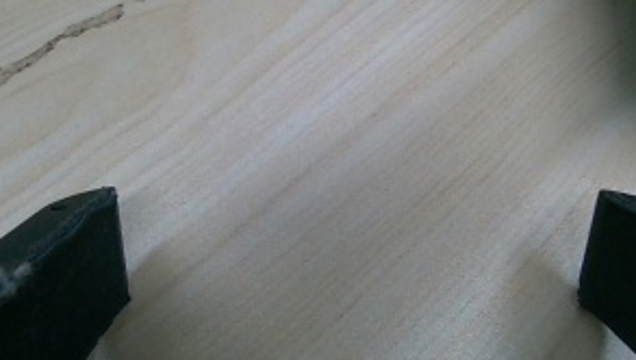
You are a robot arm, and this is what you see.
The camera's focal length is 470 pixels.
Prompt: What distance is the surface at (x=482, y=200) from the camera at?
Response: About 10.5 centimeters.

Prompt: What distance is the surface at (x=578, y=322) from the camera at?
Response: The camera is 9.4 centimeters from the surface at (x=578, y=322).

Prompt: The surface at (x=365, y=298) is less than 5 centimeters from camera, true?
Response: Nope.

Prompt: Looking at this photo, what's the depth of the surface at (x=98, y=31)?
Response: The depth is 12.6 centimeters.

